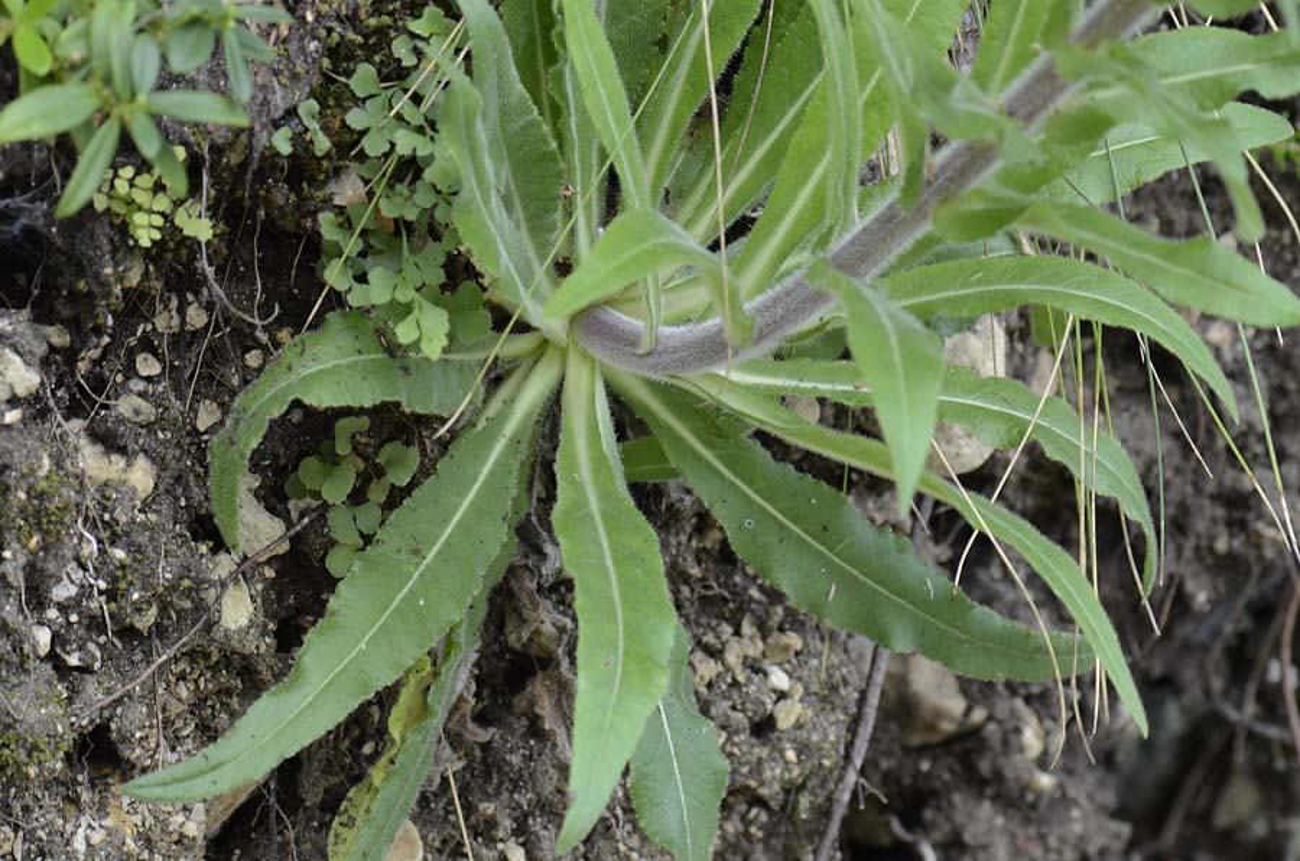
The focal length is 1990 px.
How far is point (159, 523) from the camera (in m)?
0.562
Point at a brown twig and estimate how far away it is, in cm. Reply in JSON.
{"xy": [201, 619], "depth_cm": 56.9}
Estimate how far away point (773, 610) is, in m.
0.697
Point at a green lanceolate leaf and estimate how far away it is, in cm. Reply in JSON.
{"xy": [834, 549], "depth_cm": 61.0}
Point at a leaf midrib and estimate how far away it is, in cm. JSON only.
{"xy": [608, 571], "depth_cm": 54.4}
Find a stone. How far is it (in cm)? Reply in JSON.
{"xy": [984, 364], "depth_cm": 69.2}
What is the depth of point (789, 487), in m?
0.610
